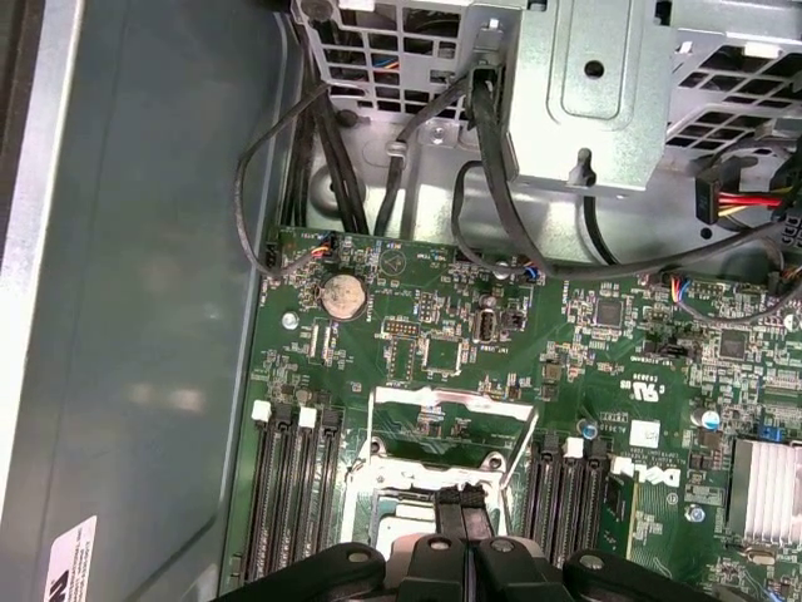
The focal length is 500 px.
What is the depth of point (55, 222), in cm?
8.8
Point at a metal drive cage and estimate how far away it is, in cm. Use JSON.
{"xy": [602, 88], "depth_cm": 15.0}
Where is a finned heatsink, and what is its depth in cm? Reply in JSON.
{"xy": [765, 489], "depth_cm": 21.7}
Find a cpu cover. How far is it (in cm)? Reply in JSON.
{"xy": [458, 399], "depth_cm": 22.6}
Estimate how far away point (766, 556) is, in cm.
22.0
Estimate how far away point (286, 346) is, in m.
0.232
